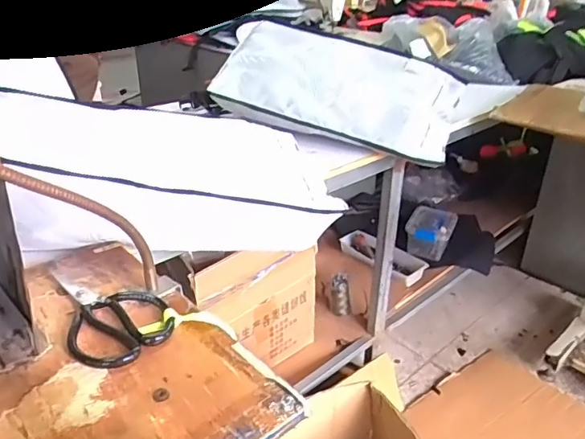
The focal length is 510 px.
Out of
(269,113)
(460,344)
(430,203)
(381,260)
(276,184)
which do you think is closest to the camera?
(276,184)

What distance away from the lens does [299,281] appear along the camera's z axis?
1260mm

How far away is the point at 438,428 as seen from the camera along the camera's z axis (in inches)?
55.55

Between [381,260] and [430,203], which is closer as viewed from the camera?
[381,260]

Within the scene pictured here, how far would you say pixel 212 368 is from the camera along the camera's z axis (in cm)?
49.4

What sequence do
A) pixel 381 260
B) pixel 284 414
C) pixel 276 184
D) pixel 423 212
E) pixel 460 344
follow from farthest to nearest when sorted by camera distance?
pixel 423 212 → pixel 460 344 → pixel 381 260 → pixel 276 184 → pixel 284 414

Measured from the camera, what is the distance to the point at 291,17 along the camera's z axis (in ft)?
8.730

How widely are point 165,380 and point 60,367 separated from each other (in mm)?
105

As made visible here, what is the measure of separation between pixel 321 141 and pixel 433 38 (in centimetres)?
94.9

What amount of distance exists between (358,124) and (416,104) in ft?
0.608

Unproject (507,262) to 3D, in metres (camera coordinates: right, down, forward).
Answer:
(0.841, 0.168, 2.013)

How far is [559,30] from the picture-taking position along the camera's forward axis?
5.765 feet

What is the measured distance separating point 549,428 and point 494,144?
167.8 cm

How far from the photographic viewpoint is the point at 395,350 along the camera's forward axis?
159.1 centimetres

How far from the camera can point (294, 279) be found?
1238 millimetres

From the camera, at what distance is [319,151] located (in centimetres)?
111.4

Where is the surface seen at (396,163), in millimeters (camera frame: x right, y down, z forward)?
(245, -131, 1209)

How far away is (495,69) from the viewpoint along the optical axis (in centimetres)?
174.4

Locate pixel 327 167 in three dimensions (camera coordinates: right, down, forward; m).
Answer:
(0.076, -0.112, 1.115)

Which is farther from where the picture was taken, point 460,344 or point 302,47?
point 460,344

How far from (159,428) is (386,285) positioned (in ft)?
3.318

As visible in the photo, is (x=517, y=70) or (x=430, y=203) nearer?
(x=517, y=70)

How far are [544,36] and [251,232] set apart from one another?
153.2 centimetres
